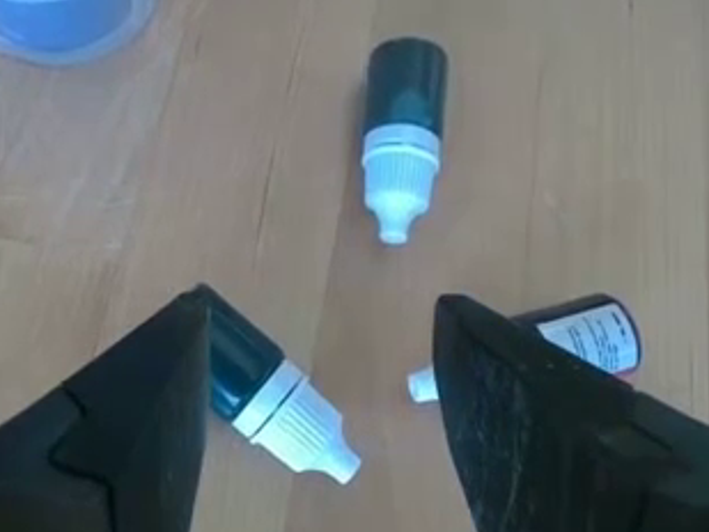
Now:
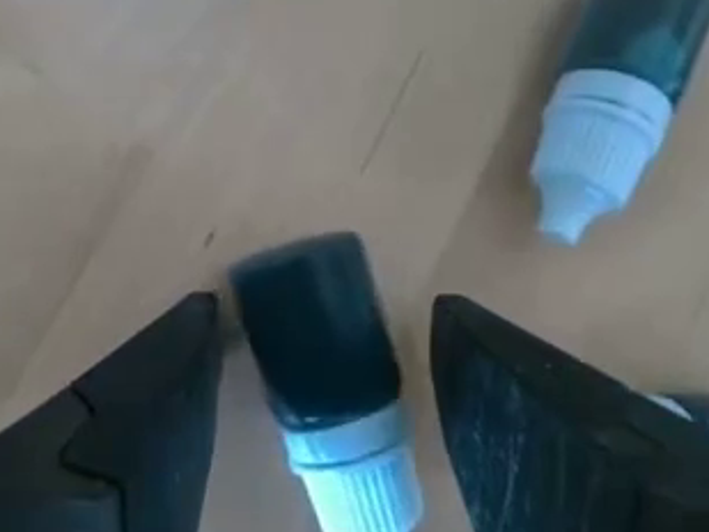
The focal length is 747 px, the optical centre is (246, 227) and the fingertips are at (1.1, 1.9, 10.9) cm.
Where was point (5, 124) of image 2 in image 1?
[20, 280]
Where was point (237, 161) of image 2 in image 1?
[173, 257]
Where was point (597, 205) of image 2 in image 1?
[411, 212]
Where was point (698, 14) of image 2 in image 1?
[433, 75]
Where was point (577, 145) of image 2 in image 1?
[386, 177]
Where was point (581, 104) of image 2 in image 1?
[380, 151]
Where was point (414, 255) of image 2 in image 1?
[309, 283]
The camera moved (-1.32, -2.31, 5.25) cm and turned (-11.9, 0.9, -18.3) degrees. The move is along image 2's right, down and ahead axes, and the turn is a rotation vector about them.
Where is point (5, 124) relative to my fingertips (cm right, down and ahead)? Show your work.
Match in image 1: (20, 280)
Lens distortion: small
Corrected for the turn = (20, 280) rotated by (11.9, -0.9, 18.3) degrees = (23, 49)
Parallax in y = 49 − 124 = -75 px
Pixels from centre = 49 − 227 = -178 px
Depth = (focal length × move down − pixels from centre × move ahead) ÷ parallax = (747 × (-2.31) − (-178) × 5.25) ÷ (-75) = (-1725.57 − (-934.5)) ÷ (-75) = -791.07 ÷ (-75) = 10.5 cm
Right of the camera = (x − centre x) × depth ÷ focal length = (5 − 246) × 10.5 ÷ 747 = -3.4 cm
Down from the camera = (y − centre y) × depth ÷ focal length = (124 − 227) × 10.5 ÷ 747 = -1.4 cm
Offset = (right, down, depth) − fingertips = (-3.4, -1.4, 10.5) − (1.1, 1.9, 10.9) = (-4.5, -3.3, -0.4) cm
Between the fingers? no
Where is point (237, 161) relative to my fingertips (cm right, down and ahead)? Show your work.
Match in image 1: (173, 257)
Lens distortion: small
Corrected for the turn = (173, 257) rotated by (11.9, -0.9, 18.3) degrees = (179, 76)
Parallax in y = 76 − 161 = -85 px
Pixels from centre = 76 − 227 = -151 px
Depth = (focal length × move down − pixels from centre × move ahead) ÷ parallax = (747 × (-2.31) − (-151) × 5.25) ÷ (-85) = (-1725.57 − (-792.75)) ÷ (-85) = -932.82 ÷ (-85) = 11.0 cm
Right of the camera = (x − centre x) × depth ÷ focal length = (237 − 246) × 11.0 ÷ 747 = -0.1 cm
Down from the camera = (y − centre y) × depth ÷ focal length = (161 − 227) × 11.0 ÷ 747 = -1.0 cm
Offset = (right, down, depth) − fingertips = (-0.1, -1.0, 11.0) − (1.1, 1.9, 10.9) = (-1.2, -2.9, 0.1) cm
Between the fingers? no
